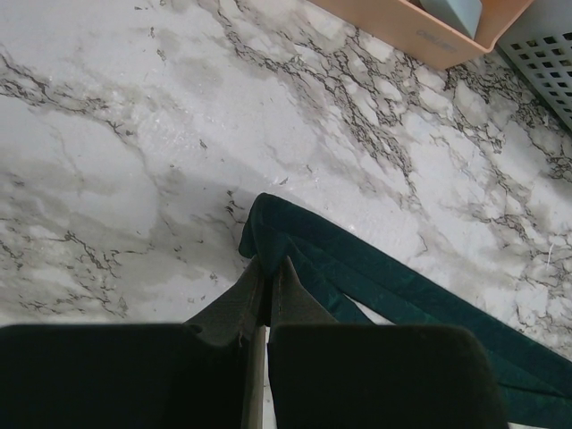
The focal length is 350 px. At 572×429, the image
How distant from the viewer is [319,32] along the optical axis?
22.5 centimetres

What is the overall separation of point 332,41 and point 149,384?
24.1 cm

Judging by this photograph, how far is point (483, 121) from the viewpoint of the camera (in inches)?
10.88

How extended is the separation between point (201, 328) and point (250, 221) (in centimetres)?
13.9

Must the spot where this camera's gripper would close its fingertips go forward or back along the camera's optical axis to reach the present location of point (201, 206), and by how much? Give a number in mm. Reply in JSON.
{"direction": "forward", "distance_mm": 65}

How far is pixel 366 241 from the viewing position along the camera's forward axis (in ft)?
0.832

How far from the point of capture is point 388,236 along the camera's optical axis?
0.259m

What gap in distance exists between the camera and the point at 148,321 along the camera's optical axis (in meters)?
0.211

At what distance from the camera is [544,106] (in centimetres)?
29.6

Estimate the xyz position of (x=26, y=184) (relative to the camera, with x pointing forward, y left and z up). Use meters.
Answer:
(0.183, 0.139, 0.018)

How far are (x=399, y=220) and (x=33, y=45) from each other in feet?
0.808

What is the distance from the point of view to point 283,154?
22.7 cm

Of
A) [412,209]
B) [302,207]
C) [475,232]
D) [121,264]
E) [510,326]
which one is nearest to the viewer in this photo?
[121,264]

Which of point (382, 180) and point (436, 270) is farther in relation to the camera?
point (436, 270)

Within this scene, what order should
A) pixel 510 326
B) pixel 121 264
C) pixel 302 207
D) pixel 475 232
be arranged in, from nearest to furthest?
pixel 121 264, pixel 302 207, pixel 475 232, pixel 510 326

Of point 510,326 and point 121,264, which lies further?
point 510,326

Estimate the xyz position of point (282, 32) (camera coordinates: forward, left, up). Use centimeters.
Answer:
(21.8, 0.4, 11.7)

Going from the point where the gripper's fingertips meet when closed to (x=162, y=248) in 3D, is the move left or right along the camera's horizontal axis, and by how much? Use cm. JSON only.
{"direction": "left", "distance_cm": 6.9}

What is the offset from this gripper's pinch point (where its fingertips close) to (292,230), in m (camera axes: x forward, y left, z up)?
(0.080, -0.009, 0.011)

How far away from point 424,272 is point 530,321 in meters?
0.136

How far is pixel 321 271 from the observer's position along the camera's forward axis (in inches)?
9.42

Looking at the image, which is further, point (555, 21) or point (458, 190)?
point (458, 190)

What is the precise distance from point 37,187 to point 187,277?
3.72 inches

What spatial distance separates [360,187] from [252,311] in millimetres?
175

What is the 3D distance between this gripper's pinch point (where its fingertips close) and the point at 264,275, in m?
0.030

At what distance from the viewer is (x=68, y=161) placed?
0.618ft

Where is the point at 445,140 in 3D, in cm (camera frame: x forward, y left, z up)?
(26.6, -12.0, 6.0)
